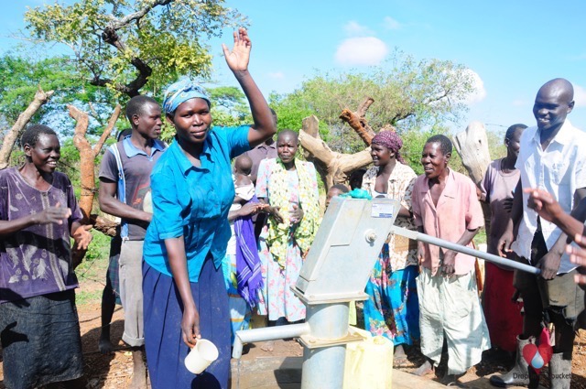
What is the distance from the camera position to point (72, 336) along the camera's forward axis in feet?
9.09

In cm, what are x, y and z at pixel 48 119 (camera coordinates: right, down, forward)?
(-825, -254, 1526)

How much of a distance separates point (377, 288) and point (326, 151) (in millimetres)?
2348

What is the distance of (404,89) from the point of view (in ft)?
69.2

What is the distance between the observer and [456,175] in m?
3.29

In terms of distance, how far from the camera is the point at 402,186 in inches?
146

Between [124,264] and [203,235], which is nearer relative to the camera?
[203,235]

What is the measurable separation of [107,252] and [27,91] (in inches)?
317

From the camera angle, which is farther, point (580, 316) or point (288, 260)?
point (288, 260)

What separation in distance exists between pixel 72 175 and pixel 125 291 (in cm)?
1098

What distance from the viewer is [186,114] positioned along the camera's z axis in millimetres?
1815

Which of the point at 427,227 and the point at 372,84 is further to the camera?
the point at 372,84

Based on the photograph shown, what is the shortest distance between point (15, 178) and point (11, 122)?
13147 mm

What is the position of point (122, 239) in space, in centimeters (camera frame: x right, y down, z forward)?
(-111, 29, 295)

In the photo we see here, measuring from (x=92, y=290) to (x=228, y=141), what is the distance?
4832 mm

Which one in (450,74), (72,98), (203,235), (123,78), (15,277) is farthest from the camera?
(450,74)

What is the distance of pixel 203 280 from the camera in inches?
77.6

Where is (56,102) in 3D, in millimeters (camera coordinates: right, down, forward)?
(-7793, -3045, 14859)

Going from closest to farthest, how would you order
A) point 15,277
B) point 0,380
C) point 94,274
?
point 15,277 → point 0,380 → point 94,274

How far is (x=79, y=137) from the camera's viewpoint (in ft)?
13.4

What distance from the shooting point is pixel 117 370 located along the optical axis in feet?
11.3

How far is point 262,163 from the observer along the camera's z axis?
3943 mm

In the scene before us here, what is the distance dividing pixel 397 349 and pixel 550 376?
1.36 m
